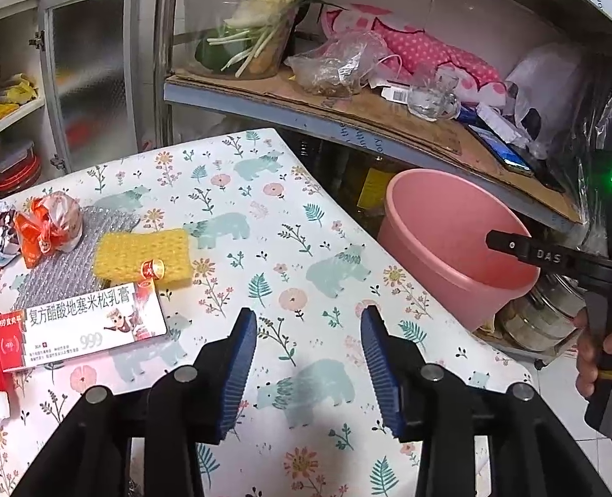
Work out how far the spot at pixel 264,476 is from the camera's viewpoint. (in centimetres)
Roughly 14.5 centimetres from the viewpoint.
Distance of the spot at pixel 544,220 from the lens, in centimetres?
Depth: 43.3 centimetres.
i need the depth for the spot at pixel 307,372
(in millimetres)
Close to 201 millimetres.
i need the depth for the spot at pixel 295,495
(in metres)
0.139 metres from the camera.
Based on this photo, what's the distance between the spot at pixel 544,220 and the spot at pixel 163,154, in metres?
approx 0.606 metres
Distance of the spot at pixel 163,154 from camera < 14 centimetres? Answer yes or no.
no
